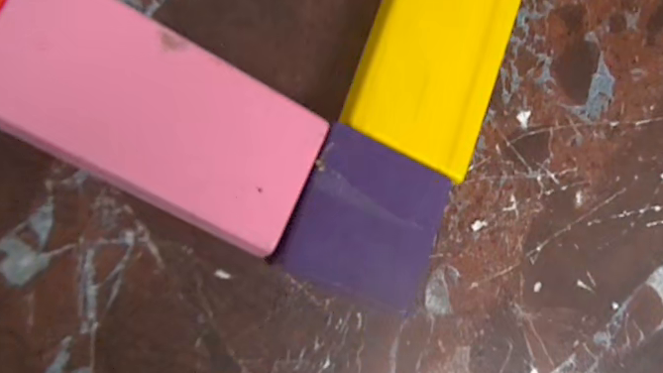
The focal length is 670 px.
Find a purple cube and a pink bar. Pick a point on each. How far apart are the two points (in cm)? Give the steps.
Purple cube: at (364, 227), depth ≈ 14.0 cm
Pink bar: at (86, 78), depth ≈ 12.2 cm
Difference in the image plane ≈ 5.5 cm
Depth difference = 14.0 - 12.2 = 1.8 cm
Total distance = √(difference in the image plane² + depth difference²) = √(5.5² + 1.8²) = 5.8 cm
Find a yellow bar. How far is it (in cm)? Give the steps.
Location: (450, 8)
Edge pixels: (380, 8), (503, 52)
Apparent size = √((503 - 380)² + (52 - 8)²) = 131 px
Physical size ≈ 3.0 cm
Distance = focal length × physical size / apparent size = 670 × 3.0 / 131 = 15.3 cm
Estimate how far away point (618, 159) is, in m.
0.184
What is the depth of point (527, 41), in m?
0.176
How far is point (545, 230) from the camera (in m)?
0.174
